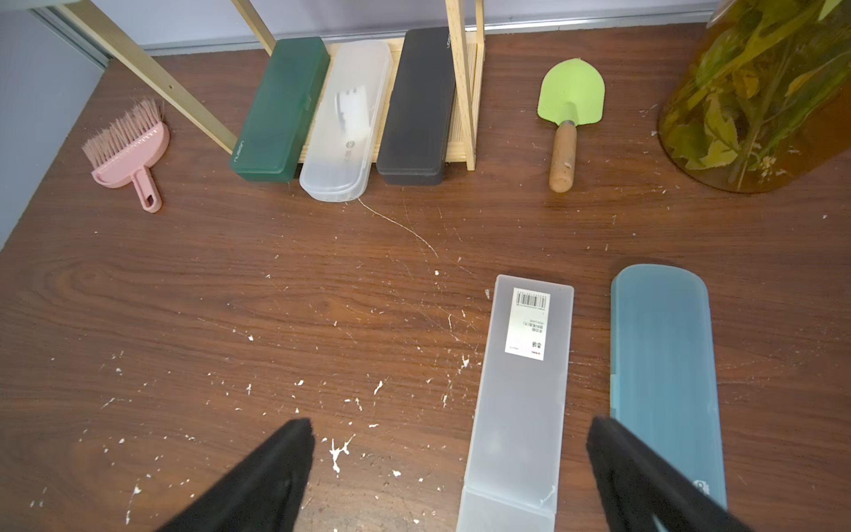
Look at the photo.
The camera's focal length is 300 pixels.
closer_to_gripper the dark green case at <273, 135> or the teal case at <663, 353>: the teal case
closer_to_gripper the black case at <412, 154> or the green trowel at <571, 87>: the black case
